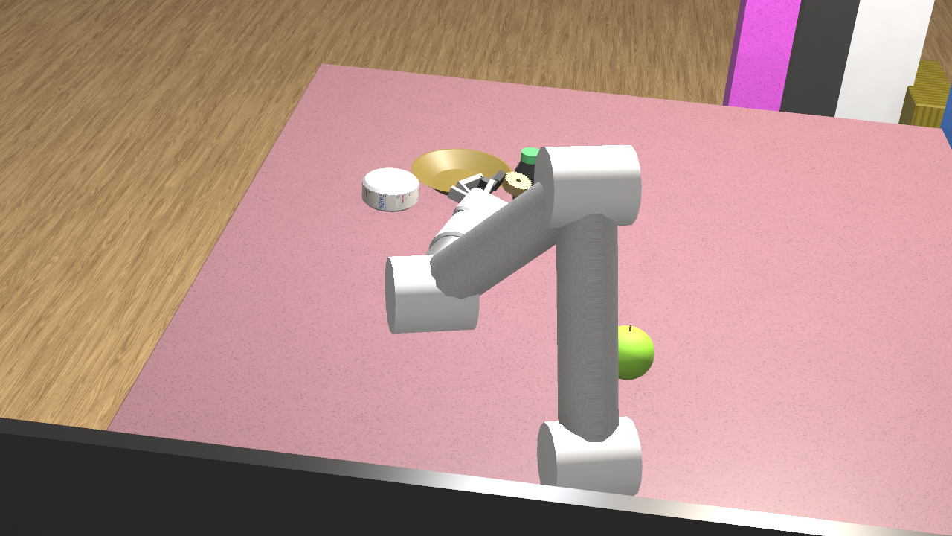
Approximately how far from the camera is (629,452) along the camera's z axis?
1294mm

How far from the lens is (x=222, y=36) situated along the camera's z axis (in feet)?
15.642

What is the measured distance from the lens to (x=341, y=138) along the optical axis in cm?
217.6

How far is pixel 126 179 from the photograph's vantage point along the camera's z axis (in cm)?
375.5

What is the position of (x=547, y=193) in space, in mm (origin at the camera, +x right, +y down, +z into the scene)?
(68, -71, 1273)

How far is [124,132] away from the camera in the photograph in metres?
4.024

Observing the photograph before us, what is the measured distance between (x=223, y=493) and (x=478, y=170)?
1.061m

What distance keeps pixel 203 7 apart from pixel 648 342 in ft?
12.425

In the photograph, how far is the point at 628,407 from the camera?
5.178 ft

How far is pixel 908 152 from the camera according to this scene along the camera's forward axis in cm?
227.9

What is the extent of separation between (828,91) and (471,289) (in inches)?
89.72

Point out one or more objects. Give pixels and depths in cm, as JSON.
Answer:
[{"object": "plate", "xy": [455, 167], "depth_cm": 209.7}, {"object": "can", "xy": [390, 190], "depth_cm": 195.0}]

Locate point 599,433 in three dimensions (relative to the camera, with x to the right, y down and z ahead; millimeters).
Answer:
(121, 162, 1292)

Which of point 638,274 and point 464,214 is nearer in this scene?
point 464,214

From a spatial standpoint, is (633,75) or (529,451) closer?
(529,451)

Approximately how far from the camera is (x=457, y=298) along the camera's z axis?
4.401ft

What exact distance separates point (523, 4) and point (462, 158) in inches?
130.28

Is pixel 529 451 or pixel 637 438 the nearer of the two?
pixel 637 438
